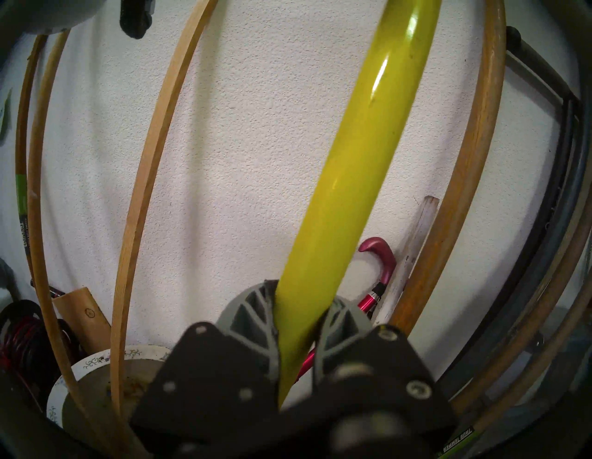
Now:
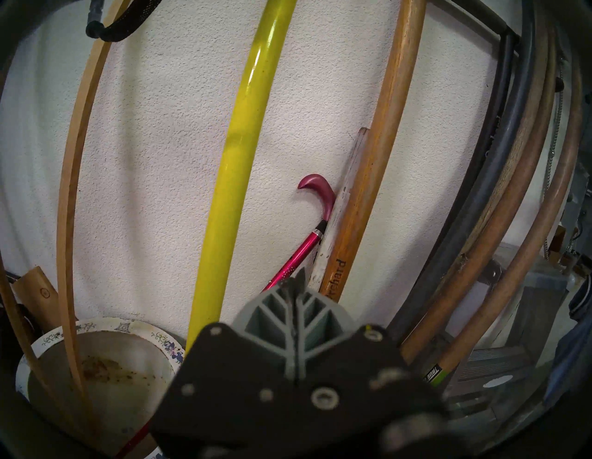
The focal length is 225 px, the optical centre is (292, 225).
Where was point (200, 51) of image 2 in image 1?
[273, 109]
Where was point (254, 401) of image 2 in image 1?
on the gripper
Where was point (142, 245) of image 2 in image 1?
[198, 285]
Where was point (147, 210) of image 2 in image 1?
[207, 254]
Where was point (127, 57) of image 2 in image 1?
[196, 105]
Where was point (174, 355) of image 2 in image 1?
hidden
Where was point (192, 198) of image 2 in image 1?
[253, 249]
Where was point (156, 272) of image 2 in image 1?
[208, 311]
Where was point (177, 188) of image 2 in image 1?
[239, 237]
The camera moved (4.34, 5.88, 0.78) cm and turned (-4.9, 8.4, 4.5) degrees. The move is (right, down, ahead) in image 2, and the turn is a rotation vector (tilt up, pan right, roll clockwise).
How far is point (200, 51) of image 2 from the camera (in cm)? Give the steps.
In image 1: (273, 109)
Lens distortion: too large to triangulate
Depth ≈ 28.3 cm
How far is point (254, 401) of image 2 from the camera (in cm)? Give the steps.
In image 1: it moves with the camera, so can't triangulate
Depth ≈ 5.0 cm
